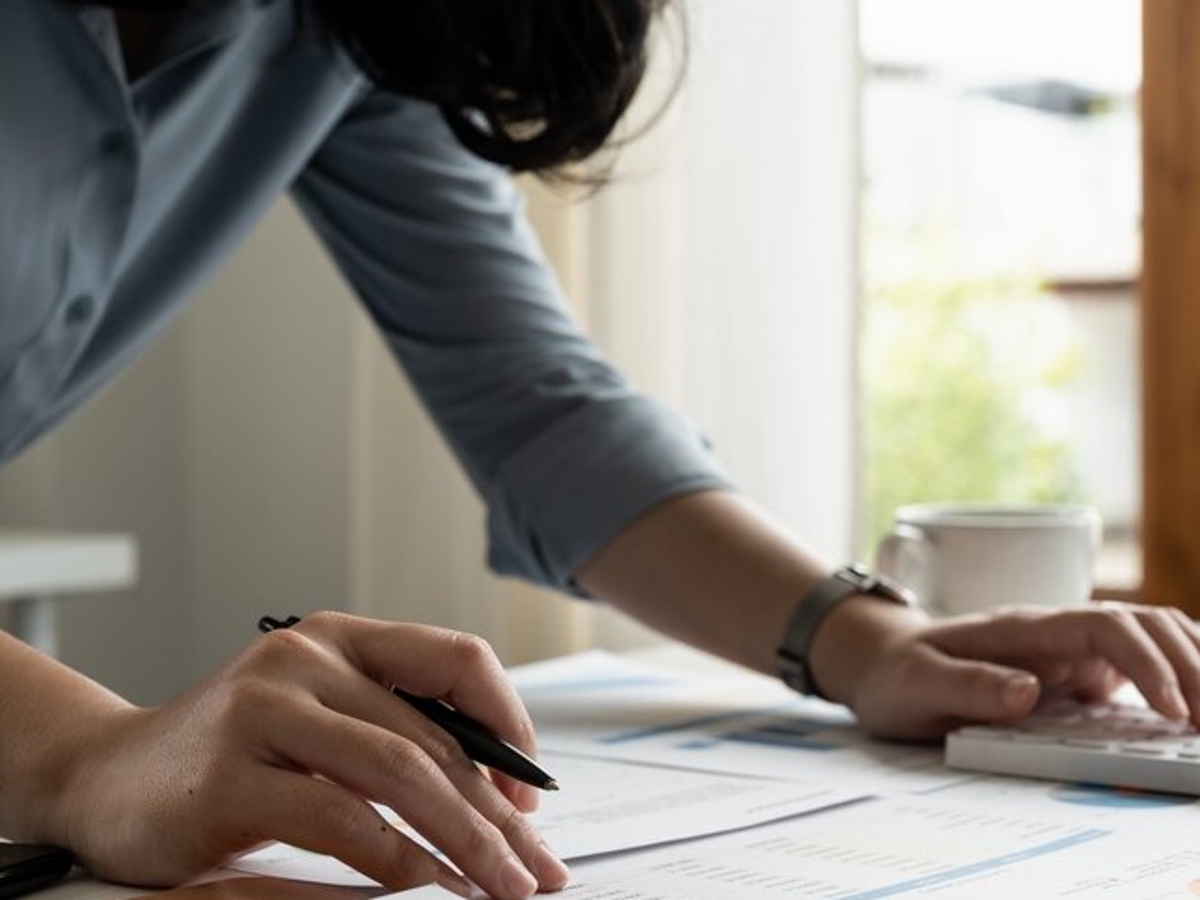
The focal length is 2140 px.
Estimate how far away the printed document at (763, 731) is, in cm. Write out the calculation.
Edge pixels: (522, 698), (936, 751)
Actual size ≈ 20.8 cm
Size in pixels = sqrt((936 - 522)^2 + (751 - 698)^2) = 417 px
Depth = focal length * actual size / size in pixels = 2140 * 20.8 / 417 = 106.7 cm
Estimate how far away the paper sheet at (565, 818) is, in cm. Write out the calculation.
Edge pixels: (234, 866), (862, 795)
Actual size ≈ 25.2 cm
Size in pixels = sqrt((862 - 234)^2 + (866 - 795)^2) = 632 px
Depth = focal length * actual size / size in pixels = 2140 * 25.2 / 632 = 85.3 cm
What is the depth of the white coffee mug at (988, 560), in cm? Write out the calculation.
Edge pixels: (875, 560), (1096, 560)
Actual size ≈ 13.0 cm
Size in pixels = 1096 - 875 = 221 px
Depth = focal length * actual size / size in pixels = 2140 * 13.0 / 221 = 125.9 cm
